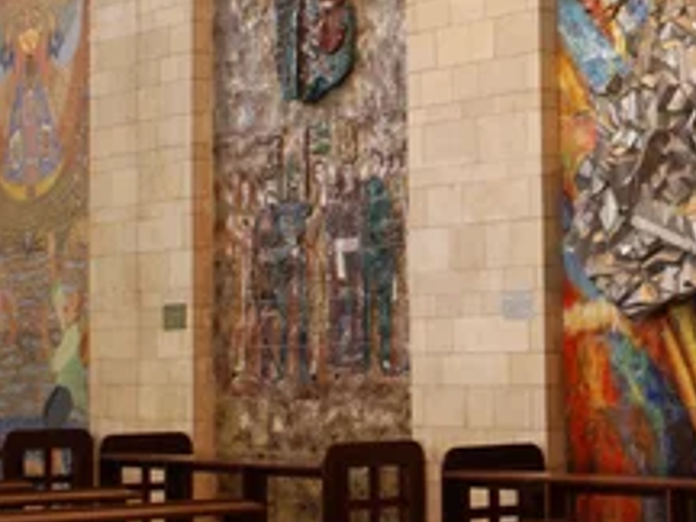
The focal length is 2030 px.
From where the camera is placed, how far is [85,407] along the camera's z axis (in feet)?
47.5

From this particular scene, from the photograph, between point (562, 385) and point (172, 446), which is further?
point (172, 446)

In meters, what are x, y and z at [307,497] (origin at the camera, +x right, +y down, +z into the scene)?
(-0.23, 1.41, 12.32)

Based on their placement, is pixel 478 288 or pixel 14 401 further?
pixel 14 401

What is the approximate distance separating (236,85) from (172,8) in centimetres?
82

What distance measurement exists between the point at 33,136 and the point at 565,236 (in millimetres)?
6006

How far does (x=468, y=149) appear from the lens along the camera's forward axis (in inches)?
439

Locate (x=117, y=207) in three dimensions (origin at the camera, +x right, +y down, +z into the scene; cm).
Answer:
(-156, -37, 1409)

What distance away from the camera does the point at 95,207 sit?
47.0ft

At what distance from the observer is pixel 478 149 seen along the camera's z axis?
36.4ft

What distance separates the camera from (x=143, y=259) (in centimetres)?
1383

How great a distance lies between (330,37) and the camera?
12.3 metres

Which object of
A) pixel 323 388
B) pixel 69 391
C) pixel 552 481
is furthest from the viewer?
pixel 69 391

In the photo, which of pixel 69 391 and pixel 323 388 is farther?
pixel 69 391

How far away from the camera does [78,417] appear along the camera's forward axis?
14565mm

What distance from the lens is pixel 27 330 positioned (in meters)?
15.3

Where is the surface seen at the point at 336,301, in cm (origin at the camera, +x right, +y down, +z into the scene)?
(-6, 24, 1217)

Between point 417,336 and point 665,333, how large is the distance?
185 cm

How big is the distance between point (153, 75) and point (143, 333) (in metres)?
1.73

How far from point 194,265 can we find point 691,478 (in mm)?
4664

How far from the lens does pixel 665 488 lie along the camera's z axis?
29.8 feet

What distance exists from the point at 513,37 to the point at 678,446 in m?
2.43

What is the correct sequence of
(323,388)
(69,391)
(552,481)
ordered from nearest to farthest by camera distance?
(552,481), (323,388), (69,391)
